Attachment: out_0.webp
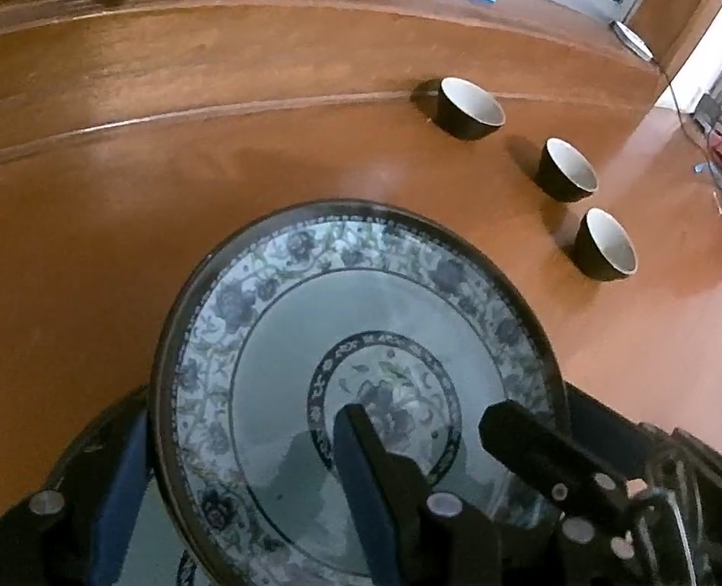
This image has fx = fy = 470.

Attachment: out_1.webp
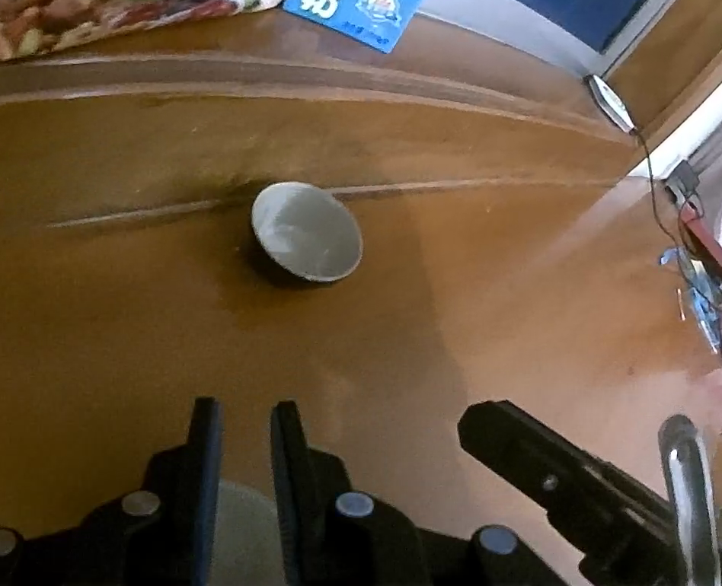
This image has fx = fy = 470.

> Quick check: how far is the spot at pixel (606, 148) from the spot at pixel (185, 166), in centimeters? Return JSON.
{"estimate_cm": 49.1}
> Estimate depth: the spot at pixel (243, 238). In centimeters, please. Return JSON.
{"estimate_cm": 24.4}
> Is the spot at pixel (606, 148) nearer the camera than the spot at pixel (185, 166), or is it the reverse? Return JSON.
{"estimate": "spot at pixel (185, 166)"}
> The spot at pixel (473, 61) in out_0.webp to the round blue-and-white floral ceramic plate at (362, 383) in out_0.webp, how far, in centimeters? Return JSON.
{"estimate_cm": 34.0}
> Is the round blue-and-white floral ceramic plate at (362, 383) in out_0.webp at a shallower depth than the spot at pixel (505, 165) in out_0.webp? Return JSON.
{"estimate": true}
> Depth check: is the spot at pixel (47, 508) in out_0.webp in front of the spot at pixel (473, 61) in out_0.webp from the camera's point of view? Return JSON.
{"estimate": true}
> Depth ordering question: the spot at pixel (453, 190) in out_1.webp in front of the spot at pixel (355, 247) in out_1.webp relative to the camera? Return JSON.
{"estimate": false}
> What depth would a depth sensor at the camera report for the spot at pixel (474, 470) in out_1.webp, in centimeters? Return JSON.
{"estimate_cm": 25.5}
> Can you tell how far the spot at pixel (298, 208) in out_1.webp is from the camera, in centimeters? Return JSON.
{"estimate_cm": 24.5}
